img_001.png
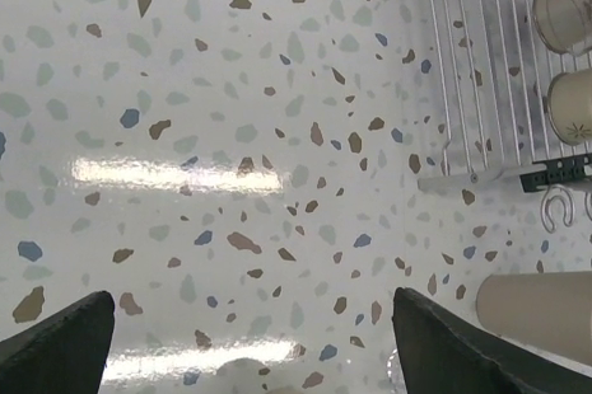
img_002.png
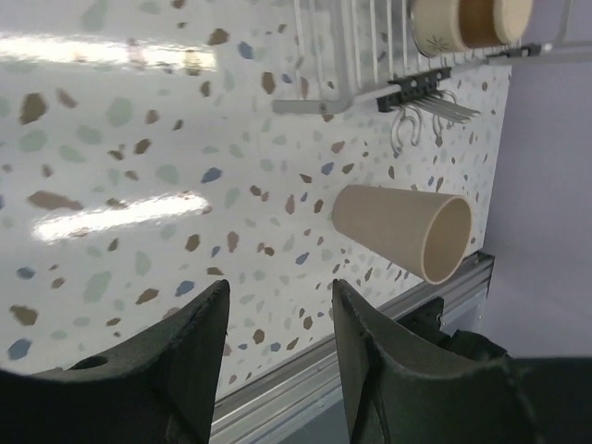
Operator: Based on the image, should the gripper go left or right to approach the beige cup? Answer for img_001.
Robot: right
